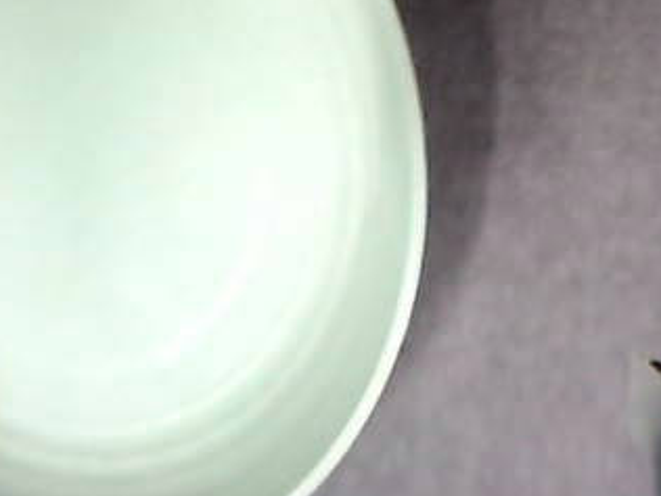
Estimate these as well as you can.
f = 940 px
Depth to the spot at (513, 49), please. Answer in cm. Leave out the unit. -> 20.3
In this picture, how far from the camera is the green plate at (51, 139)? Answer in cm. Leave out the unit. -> 24.2
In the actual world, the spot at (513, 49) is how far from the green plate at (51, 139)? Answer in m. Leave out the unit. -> 0.119
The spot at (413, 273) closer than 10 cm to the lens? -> no
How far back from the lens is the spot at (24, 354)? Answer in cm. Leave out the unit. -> 25.7
